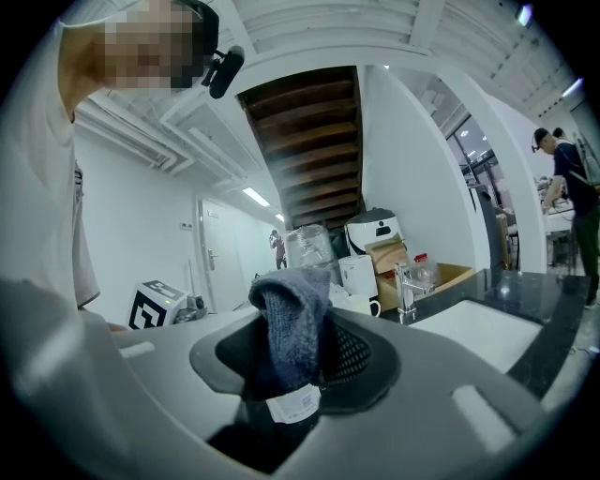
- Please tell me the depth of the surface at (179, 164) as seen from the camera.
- approximately 1.417 m
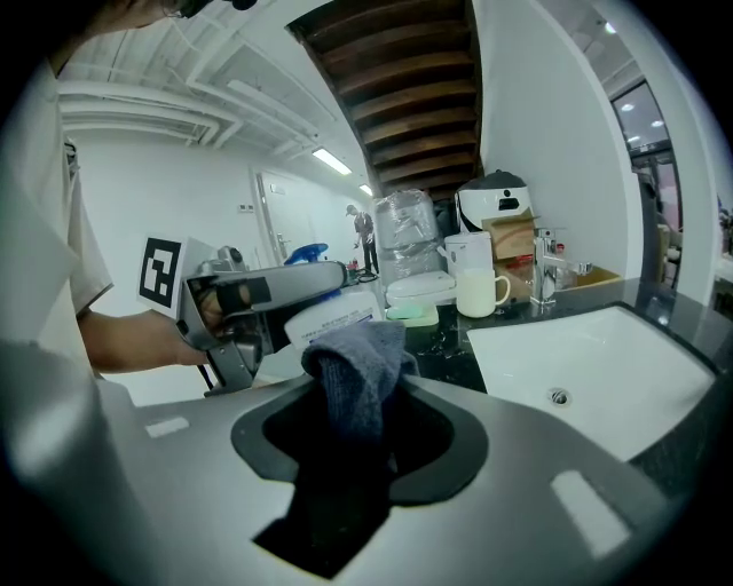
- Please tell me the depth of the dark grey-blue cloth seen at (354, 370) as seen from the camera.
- approximately 0.072 m
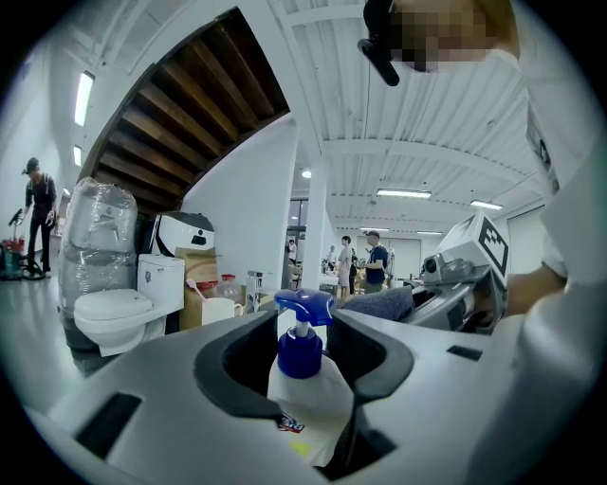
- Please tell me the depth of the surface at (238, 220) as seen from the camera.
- approximately 1.385 m
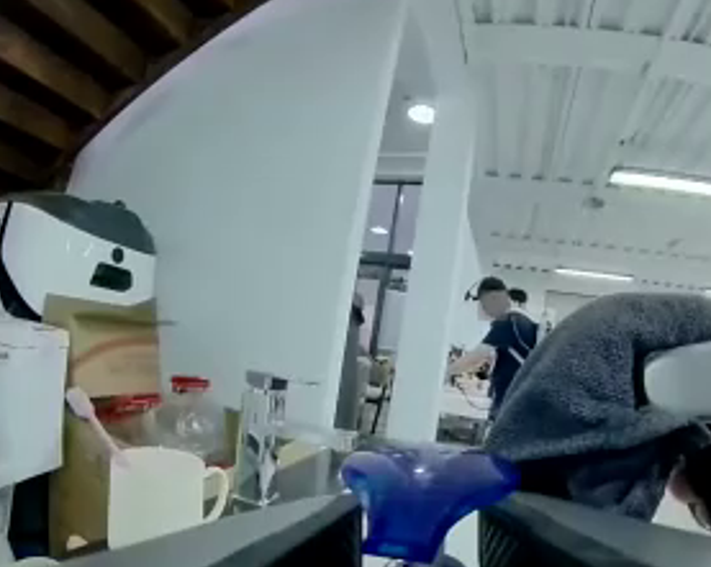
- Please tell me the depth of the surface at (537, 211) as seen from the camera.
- approximately 3.917 m
